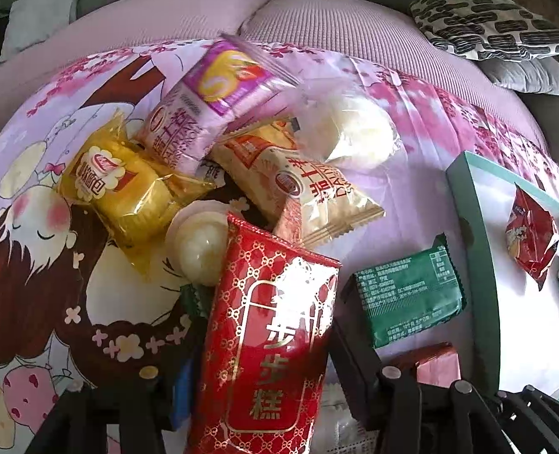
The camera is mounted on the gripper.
Straight-line distance, the surface at (215, 149) to the pale wrapper @ (335, 452)? -> That's roughly 7.4 inches.
How far away from the viewer does the red gold-patterned packet sit? -> Its depth is about 3.4 inches.
